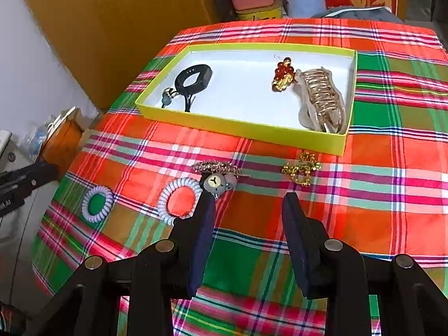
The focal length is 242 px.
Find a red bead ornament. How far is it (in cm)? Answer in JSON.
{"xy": [284, 74], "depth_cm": 29.7}
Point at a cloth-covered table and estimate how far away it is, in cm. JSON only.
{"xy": [424, 151], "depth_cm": 20.3}
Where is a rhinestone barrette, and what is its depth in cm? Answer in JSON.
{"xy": [214, 167], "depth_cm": 23.8}
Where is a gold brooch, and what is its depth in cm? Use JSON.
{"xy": [302, 172], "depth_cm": 22.7}
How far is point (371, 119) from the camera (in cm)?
24.7
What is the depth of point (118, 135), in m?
0.332
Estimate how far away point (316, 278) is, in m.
0.067
